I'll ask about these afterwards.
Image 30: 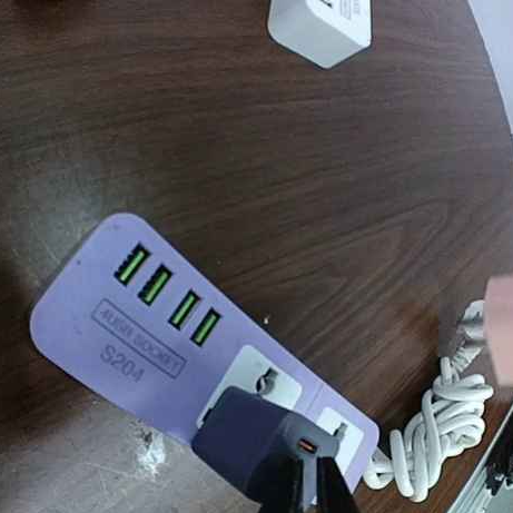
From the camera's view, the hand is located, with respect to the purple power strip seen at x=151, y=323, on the right.
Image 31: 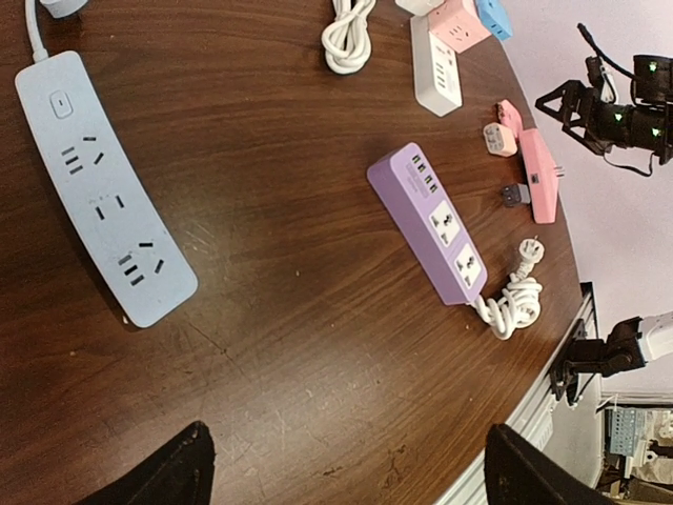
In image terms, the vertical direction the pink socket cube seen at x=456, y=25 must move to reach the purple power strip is down.
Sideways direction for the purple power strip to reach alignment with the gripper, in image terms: left.
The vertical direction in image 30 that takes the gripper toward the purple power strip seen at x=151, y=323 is up.
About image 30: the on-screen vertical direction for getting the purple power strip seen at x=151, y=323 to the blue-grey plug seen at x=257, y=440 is down
